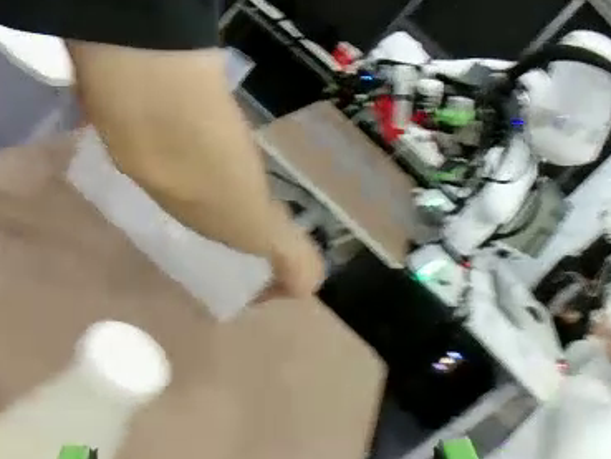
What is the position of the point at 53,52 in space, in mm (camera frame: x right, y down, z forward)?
(-452, -334, 999)

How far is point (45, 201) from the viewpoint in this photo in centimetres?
66.5

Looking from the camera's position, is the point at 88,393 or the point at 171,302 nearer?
the point at 88,393

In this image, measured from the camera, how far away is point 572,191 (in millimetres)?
4437

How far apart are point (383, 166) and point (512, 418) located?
2.181 metres

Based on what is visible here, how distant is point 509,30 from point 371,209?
2863 mm

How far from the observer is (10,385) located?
446 millimetres

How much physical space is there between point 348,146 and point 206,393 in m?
1.841

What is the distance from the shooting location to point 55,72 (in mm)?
947

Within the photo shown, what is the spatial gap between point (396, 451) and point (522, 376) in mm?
919

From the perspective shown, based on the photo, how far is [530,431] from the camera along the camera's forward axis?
764mm

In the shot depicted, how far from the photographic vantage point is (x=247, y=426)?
0.621 metres

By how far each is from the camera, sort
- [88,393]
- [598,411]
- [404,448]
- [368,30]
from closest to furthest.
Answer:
1. [88,393]
2. [598,411]
3. [404,448]
4. [368,30]

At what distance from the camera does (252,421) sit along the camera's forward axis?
633 millimetres

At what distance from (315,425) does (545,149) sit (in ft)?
1.513

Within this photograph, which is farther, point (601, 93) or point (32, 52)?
point (32, 52)

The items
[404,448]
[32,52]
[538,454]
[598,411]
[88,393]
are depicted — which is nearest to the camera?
[88,393]

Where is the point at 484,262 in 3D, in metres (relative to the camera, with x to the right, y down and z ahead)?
(0.757, 0.130, 2.458)

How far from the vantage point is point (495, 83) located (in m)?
0.645

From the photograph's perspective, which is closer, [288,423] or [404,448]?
[288,423]

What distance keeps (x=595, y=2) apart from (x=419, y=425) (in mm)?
3262

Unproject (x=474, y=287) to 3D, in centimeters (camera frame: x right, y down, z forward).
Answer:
(59.8, 19.6, 205.3)

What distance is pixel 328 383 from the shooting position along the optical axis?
794 mm
